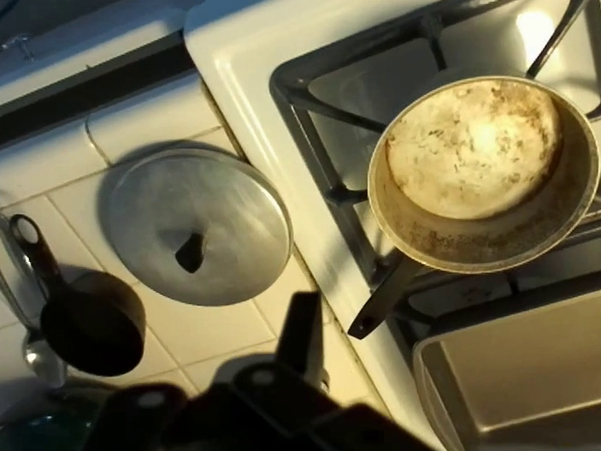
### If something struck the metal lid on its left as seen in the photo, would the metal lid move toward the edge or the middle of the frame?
the middle

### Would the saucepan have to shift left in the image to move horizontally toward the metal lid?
yes

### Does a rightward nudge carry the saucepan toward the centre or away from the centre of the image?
away from the centre

